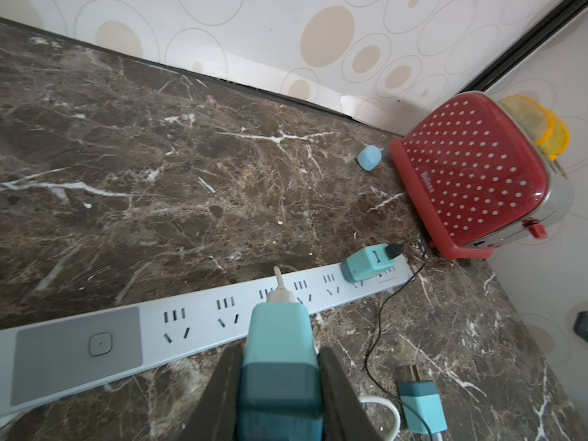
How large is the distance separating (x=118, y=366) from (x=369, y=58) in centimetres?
62.8

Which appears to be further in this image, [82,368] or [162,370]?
[162,370]

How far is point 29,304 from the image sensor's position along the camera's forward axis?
0.545 feet

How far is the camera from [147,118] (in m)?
0.29

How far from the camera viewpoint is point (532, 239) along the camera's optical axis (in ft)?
1.97

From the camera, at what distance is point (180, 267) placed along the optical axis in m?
0.23

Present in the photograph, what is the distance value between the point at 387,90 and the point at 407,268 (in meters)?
0.45

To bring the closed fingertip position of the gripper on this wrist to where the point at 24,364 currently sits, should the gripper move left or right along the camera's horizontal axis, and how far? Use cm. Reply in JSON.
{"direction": "left", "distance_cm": 15.1}

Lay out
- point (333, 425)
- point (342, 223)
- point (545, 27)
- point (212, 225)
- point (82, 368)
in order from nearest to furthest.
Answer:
point (333, 425) < point (82, 368) < point (212, 225) < point (342, 223) < point (545, 27)

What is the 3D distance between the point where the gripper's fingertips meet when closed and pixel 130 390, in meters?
0.16

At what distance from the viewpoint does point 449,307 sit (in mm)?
444

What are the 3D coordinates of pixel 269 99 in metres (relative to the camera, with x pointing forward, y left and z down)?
(0.455, 0.048, -0.211)

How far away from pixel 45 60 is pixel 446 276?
0.66 m

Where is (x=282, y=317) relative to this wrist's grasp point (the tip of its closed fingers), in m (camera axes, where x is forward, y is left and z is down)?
(0.007, -0.002, -0.013)

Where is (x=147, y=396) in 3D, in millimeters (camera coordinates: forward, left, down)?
(180, 112, 125)

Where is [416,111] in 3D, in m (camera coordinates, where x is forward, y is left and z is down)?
(0.713, -0.337, -0.285)

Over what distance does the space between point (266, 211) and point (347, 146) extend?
277 millimetres

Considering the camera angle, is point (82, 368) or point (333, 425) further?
point (82, 368)

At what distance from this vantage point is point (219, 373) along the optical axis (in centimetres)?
7.6

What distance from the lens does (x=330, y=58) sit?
514 mm

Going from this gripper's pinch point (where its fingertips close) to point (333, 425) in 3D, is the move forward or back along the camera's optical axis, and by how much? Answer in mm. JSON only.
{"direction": "back", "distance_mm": 30}

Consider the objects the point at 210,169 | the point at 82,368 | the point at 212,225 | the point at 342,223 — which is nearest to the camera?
the point at 82,368

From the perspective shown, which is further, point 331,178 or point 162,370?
point 331,178

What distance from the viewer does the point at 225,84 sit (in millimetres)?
407

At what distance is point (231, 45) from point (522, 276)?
0.77m

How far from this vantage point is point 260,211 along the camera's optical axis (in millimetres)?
321

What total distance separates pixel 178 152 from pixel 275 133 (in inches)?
6.88
